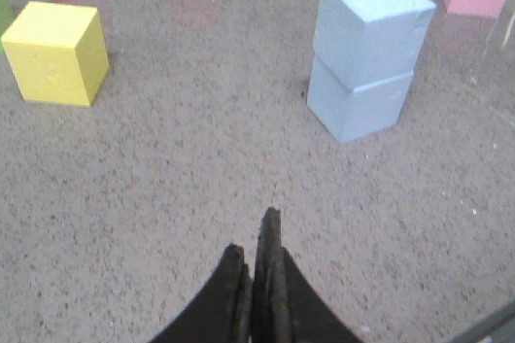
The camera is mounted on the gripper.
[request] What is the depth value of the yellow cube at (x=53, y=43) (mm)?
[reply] The camera is 384 mm from the yellow cube at (x=53, y=43).
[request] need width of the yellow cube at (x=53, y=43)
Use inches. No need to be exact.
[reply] Approximately 3 in.
